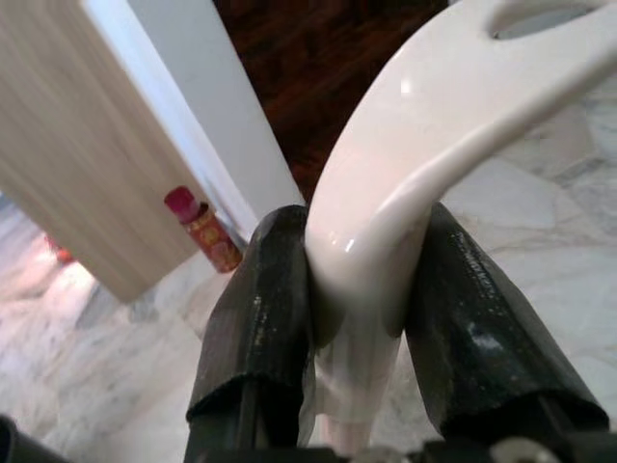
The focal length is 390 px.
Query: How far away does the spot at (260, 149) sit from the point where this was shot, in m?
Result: I'd estimate 0.926 m.
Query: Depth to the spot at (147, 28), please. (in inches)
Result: About 28.4 in.
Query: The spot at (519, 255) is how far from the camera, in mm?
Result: That's 939 mm.
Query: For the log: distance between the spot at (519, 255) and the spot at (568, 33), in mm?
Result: That's roughly 976 mm.
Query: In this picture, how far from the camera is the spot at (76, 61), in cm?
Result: Depth: 100.2 cm.
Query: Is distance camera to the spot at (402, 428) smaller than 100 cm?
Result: yes
